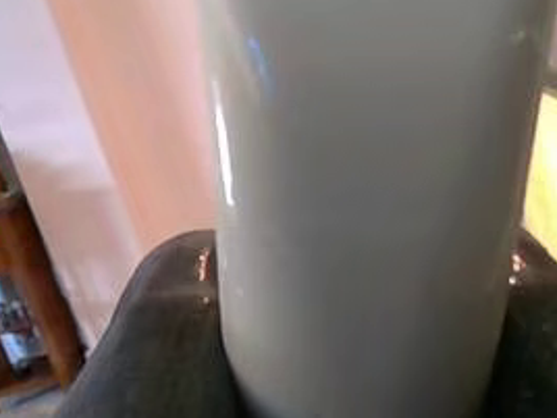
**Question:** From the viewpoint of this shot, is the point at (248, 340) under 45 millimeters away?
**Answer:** nope

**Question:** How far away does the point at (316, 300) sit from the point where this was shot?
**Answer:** 59 millimeters

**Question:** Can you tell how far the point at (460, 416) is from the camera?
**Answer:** 65 millimeters

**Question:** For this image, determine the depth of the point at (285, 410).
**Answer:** 63 millimeters

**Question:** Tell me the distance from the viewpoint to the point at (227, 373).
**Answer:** 64 millimeters

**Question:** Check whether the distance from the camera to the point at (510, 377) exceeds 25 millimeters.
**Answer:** yep

